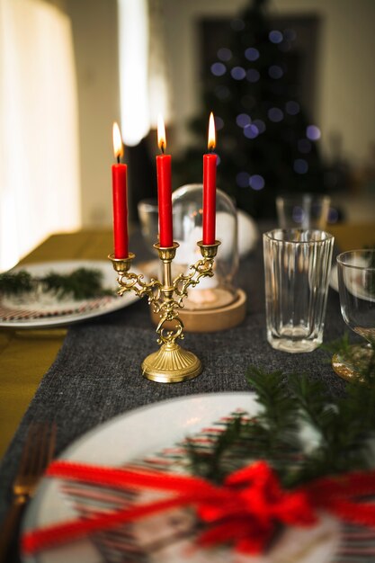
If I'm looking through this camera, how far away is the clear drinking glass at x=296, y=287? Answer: The depth is 35.7 inches.
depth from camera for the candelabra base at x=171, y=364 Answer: Looks like 33.4 inches.
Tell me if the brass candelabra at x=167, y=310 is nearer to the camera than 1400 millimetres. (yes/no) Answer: yes
